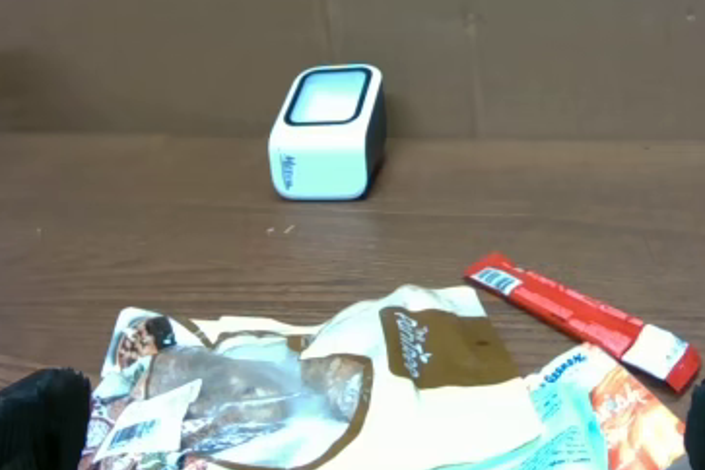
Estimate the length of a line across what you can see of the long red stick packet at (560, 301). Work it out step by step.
Real span: about 15.4 cm
Edges: (482, 260), (695, 373)
Span in pixels = sqrt((695 - 482)^2 + (373 - 260)^2) = 241 px
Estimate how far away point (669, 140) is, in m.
0.595
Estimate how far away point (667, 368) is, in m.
0.324
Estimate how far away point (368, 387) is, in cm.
30.6
